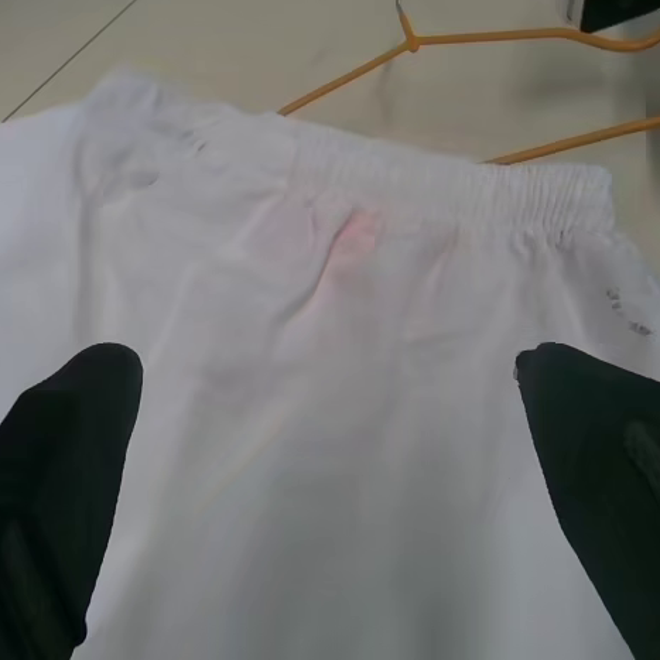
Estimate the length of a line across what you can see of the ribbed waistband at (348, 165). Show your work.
Actual size ≈ 24.0 cm
Edges: (137, 124), (613, 218)
Size in the image = √((613 − 137)² + (218 − 124)²) = 485 px
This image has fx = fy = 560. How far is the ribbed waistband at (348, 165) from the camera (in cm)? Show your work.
Depth = focal length × actual size / size in the image = 560 × 24.0 / 485 = 27.7 cm
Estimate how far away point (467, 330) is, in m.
0.206
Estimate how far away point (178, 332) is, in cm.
21.8
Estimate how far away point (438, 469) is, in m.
0.176
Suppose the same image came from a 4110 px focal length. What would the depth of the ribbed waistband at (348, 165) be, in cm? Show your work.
Depth = focal length × actual size / size in the image = 4110 × 24.0 / 485 = 203.4 cm
